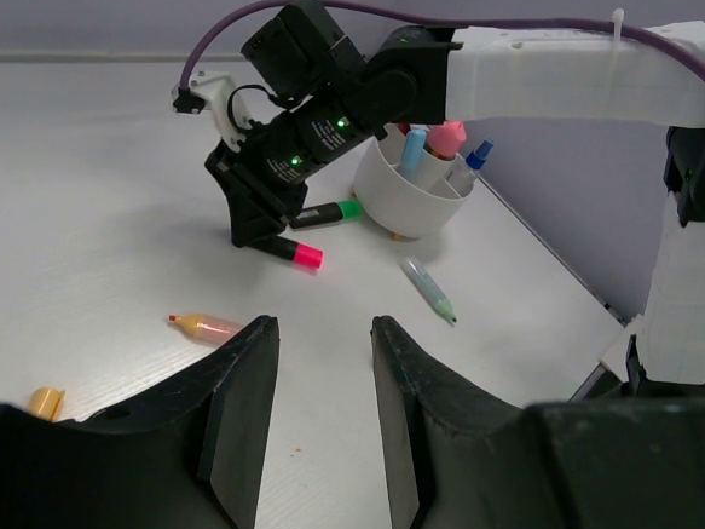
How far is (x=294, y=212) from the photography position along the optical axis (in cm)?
46.2

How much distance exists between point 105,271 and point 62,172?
13.5 centimetres

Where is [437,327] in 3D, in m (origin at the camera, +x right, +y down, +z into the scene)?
(0.103, 0.077, 0.579)

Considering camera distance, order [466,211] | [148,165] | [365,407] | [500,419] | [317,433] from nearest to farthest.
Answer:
[500,419]
[317,433]
[365,407]
[148,165]
[466,211]

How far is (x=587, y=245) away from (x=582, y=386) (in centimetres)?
29.5

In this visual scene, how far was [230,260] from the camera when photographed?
19.97 inches

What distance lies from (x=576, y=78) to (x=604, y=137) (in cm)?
50.1

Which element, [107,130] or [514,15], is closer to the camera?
[107,130]

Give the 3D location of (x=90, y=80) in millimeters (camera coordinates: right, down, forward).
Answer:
(-333, -233, 591)

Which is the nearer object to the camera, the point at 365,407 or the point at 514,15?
the point at 365,407

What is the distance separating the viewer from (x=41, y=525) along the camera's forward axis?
0.039 meters

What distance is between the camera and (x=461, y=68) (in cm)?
33.6

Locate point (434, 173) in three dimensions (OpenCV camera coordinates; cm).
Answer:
(10.2, -11.3, 59.5)

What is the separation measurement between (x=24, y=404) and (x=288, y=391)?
21.0 centimetres

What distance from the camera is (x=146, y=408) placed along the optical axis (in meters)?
0.075

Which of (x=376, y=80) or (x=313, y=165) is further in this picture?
(x=313, y=165)

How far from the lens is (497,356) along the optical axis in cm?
59.1

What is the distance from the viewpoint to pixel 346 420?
44.8 centimetres

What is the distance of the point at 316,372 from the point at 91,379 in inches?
7.82

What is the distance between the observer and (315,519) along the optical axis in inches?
14.90

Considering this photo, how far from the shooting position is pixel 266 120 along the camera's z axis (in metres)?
0.696

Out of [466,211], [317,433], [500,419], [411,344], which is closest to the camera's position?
[500,419]

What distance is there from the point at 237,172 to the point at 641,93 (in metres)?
0.322
